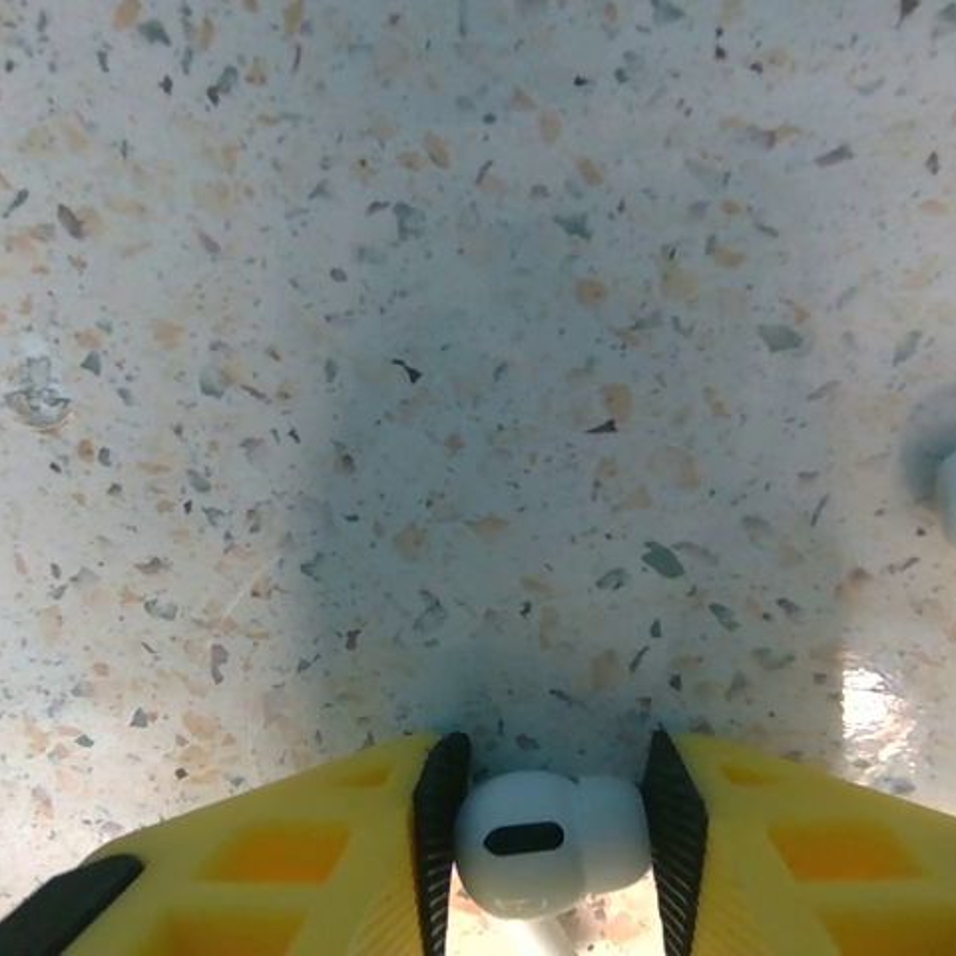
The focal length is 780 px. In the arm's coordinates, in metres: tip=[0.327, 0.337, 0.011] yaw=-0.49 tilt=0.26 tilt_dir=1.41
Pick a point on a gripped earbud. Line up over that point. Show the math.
Gripped earbud: pixel (540, 837)
Spot straight below the gripper: (554, 775)
Offset right in the image ≈ 0.000 m
Offset up in the image ≈ -0.001 m
Image right, in the arm's axes = (cos(yaw), sin(yaw)) = (cos(-0.49), sin(-0.49)) = (0.882, -0.471)
Image up, in the arm's axes = (-sin(yaw), cos(yaw)) = (0.471, 0.882)
Move = offset right × image right + offset up × image up = 0.000 × (0.882, -0.471) + (-0.001) × (0.471, 0.882) = (0.000, -0.001) m
New position = tip + move = (0.327, 0.337) + (0.000, -0.001) = (0.327, 0.336) m
Distance to move = √(0.000² + (-0.001)²) = 0.001 m
Already lined up (within 0.02 m)? 0.001 < 0.02, so yes
